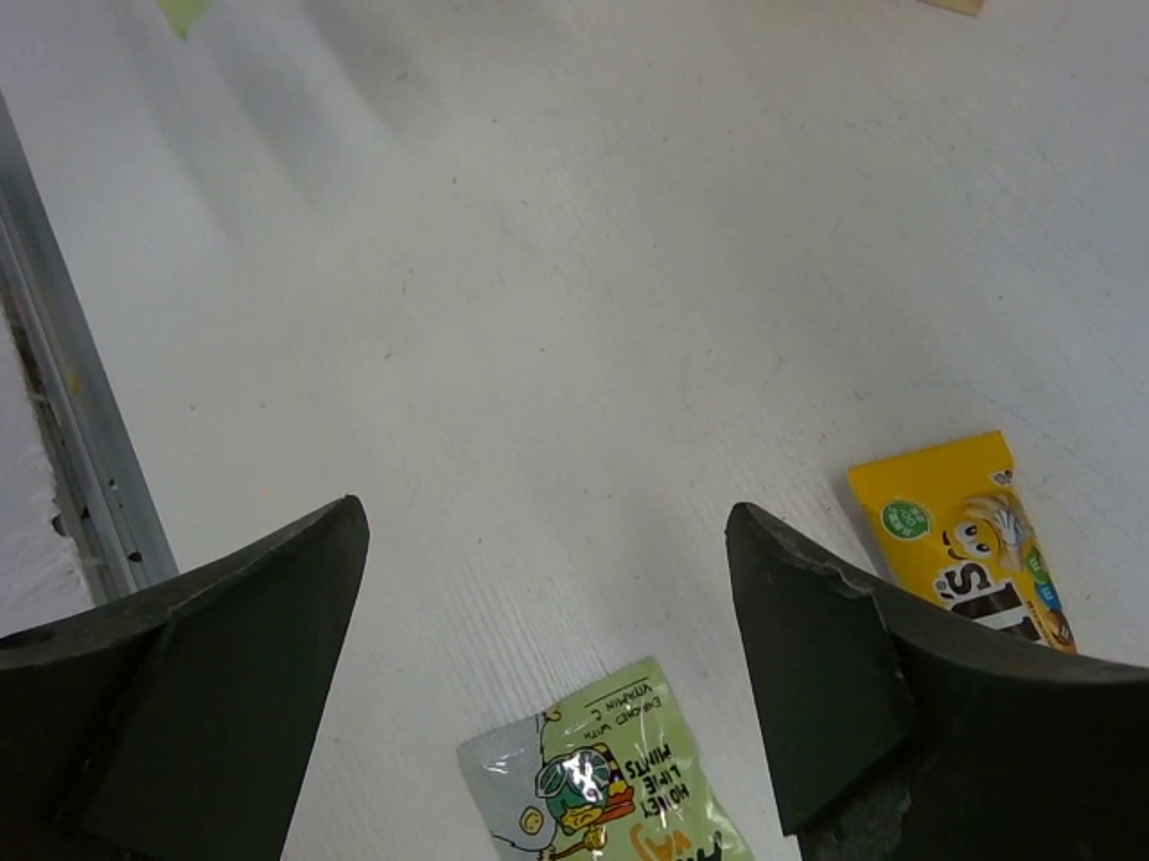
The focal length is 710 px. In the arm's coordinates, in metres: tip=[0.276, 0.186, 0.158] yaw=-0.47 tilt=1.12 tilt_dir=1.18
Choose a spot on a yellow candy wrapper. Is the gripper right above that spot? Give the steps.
Yellow candy wrapper: at (970, 547)
Where the gripper would land: (618, 560)
Gap right in the image ≈ 0.124 m
Gap up in the image ≈ 0.001 m
Image right, in the arm's axes = (cos(yaw), sin(yaw)) = (cos(-0.47), sin(-0.47)) = (0.892, -0.453)
Image up, in the arm's axes = (-sin(yaw), cos(yaw)) = (0.453, 0.892)
Move = gap right * image right + gap up * image up = 0.124 * (0.892, -0.453) + 0.001 * (0.453, 0.892) = (0.111, -0.055) m
New position = tip + move = (0.276, 0.186) + (0.111, -0.055) = (0.387, 0.131) m
Length of the move = sqrt(0.111^2 + (-0.055)^2) = 0.124 m
Lined up (within 0.02 m)? 0.124 >= 0.02, so no
